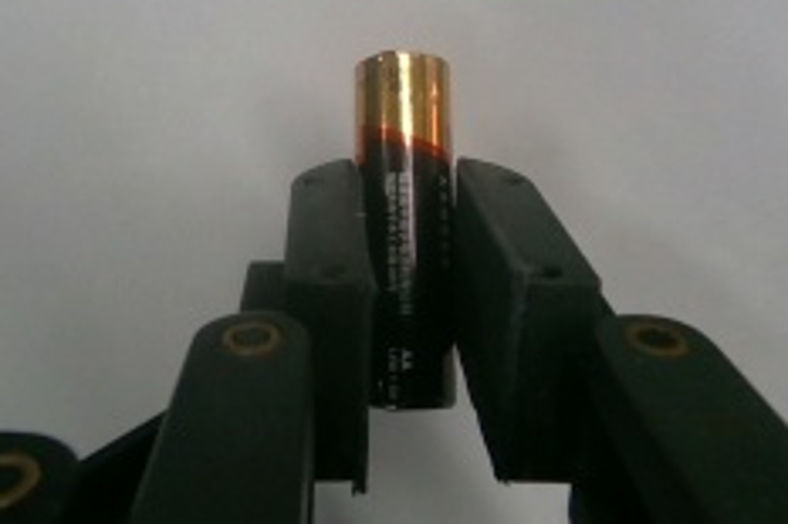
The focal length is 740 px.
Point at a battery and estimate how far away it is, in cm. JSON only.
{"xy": [404, 126], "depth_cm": 10.3}
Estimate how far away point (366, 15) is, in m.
0.155
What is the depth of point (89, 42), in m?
0.158
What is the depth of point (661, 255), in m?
0.135
